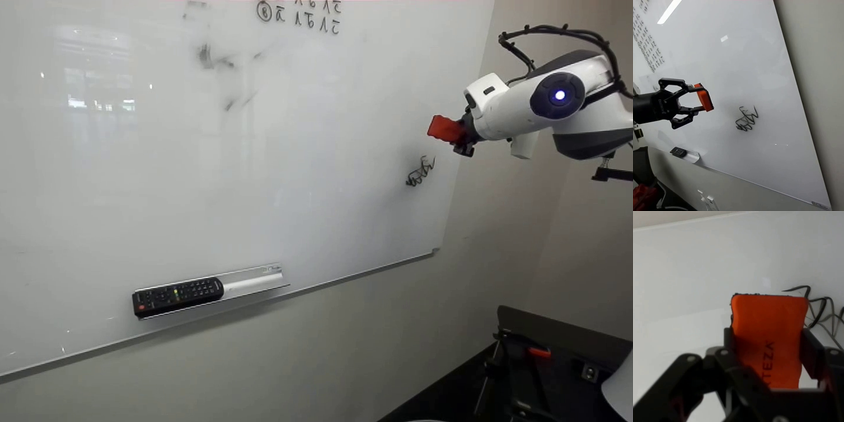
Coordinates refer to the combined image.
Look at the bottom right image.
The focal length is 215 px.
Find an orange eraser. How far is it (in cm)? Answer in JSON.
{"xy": [768, 322], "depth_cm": 15.0}
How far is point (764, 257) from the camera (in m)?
0.311
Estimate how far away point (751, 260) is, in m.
0.310
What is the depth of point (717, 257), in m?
0.311
